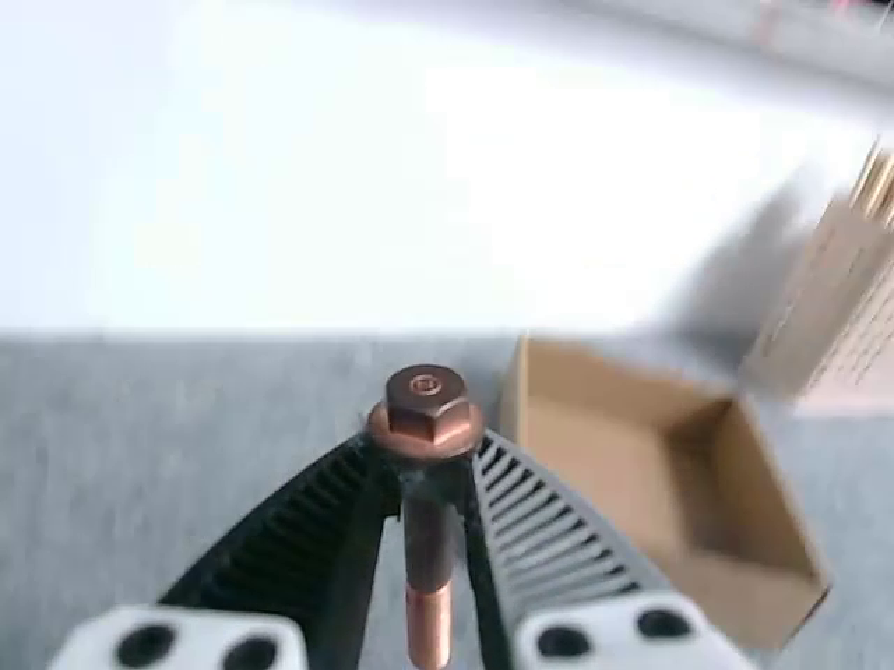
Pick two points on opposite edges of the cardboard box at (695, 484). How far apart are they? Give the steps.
True size ~ 19.9 cm
Opposite edges: (535, 340), (821, 598)
Size in the image = sqrt((821 - 535)**2 + (598 - 340)**2) = 385 px
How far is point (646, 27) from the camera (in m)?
0.403
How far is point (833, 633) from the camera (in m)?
0.330
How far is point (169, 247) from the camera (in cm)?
37.6
